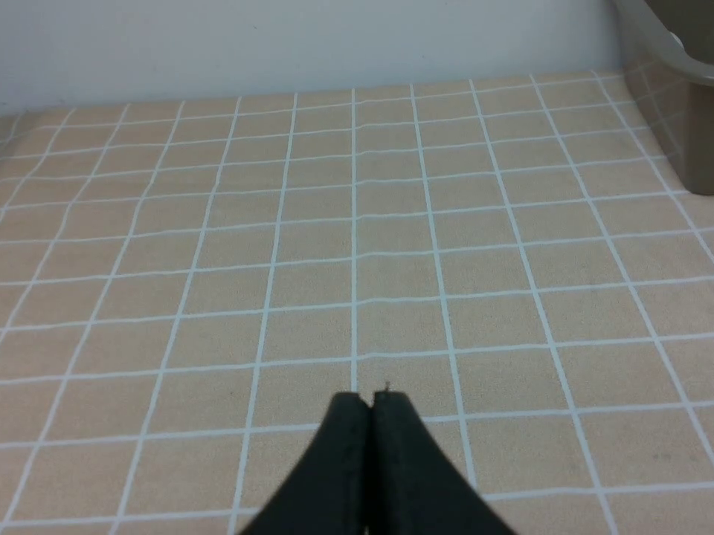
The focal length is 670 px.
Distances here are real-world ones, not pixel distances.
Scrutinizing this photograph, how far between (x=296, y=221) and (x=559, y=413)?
0.669 feet

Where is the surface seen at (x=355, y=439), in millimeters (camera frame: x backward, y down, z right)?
(-96, 25, 0)

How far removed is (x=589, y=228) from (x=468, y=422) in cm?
16.0

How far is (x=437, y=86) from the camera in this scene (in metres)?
0.554

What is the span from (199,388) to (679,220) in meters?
0.284

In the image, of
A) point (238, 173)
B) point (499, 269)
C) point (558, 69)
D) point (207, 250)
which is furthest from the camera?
point (558, 69)

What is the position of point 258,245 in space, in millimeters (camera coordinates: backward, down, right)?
(-405, -13, -60)

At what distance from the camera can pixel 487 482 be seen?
0.269 metres

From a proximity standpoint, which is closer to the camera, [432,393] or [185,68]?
[432,393]

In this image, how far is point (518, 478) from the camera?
0.885 ft

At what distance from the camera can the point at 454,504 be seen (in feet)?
0.261

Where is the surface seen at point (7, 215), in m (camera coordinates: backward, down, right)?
(-0.455, -0.035, -0.235)

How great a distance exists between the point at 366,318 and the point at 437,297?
0.040 meters

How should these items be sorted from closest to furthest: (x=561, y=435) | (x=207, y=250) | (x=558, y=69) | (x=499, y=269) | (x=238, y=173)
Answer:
(x=561, y=435) < (x=499, y=269) < (x=207, y=250) < (x=238, y=173) < (x=558, y=69)

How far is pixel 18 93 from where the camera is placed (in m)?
0.577

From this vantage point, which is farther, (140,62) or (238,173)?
(140,62)

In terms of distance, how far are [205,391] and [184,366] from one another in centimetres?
2.2

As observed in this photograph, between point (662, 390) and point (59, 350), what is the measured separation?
0.963 ft

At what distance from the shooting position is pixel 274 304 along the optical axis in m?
0.364

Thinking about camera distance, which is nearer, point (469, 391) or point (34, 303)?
point (469, 391)

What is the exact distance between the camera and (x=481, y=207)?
41.8 centimetres

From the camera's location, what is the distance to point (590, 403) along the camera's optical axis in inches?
11.63

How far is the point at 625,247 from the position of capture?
37.6cm
